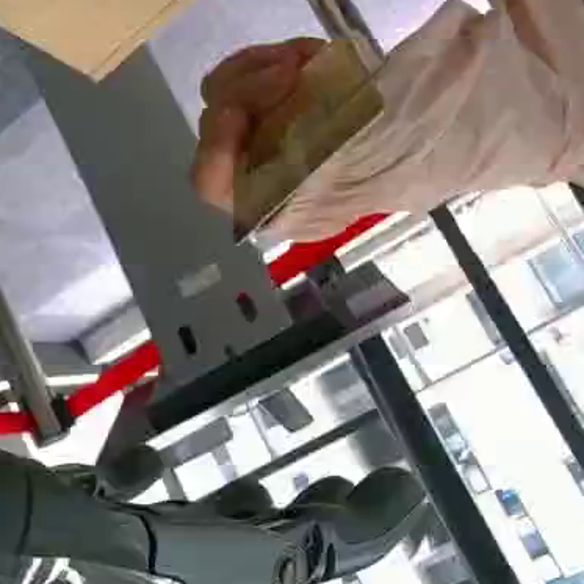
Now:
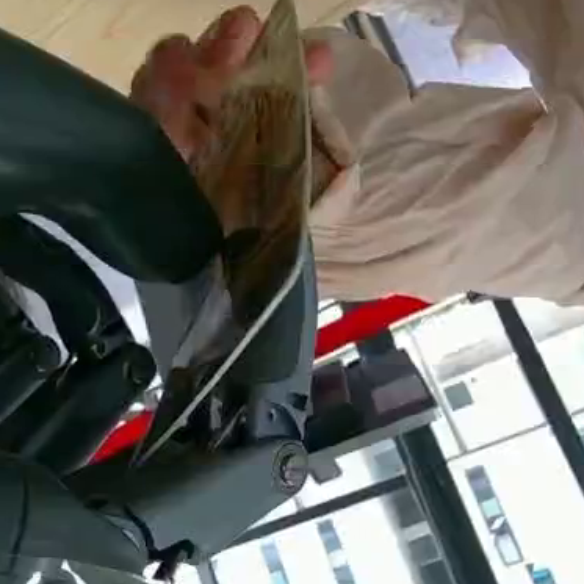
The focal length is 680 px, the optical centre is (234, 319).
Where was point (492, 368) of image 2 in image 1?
[444, 305]
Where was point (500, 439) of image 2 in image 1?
[462, 366]
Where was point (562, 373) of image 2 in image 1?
[512, 298]
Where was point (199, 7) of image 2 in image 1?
out of view
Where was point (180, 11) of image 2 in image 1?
out of view
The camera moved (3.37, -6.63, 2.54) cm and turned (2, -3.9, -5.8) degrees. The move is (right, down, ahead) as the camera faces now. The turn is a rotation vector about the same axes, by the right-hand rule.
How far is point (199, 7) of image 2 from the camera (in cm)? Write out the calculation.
In image 1: out of view, so can't triangulate
Depth ≈ 48.0 cm
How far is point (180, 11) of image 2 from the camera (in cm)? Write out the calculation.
In image 1: out of view, so can't triangulate
Depth ≈ 47.9 cm
